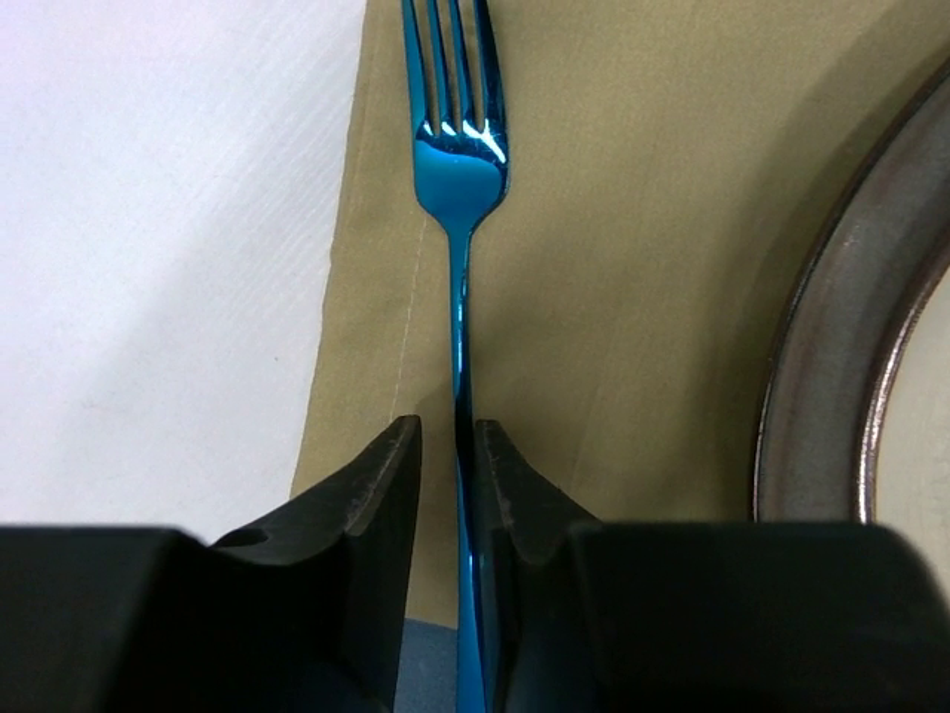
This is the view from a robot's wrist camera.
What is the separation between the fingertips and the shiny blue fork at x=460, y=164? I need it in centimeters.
6.6 centimeters, roughly.
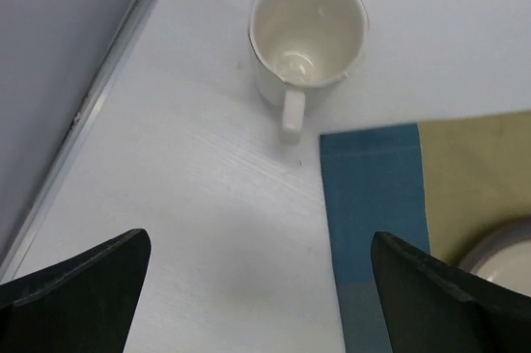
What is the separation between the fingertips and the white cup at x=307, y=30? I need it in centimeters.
23.1 centimeters, roughly.
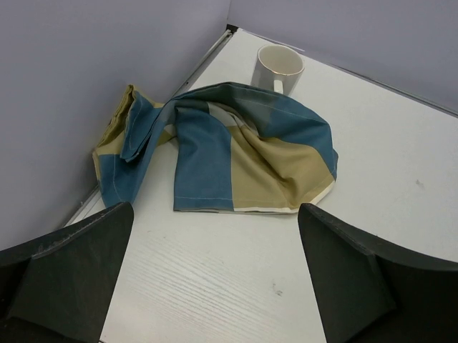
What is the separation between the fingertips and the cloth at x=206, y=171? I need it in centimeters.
28.8 centimeters, roughly.
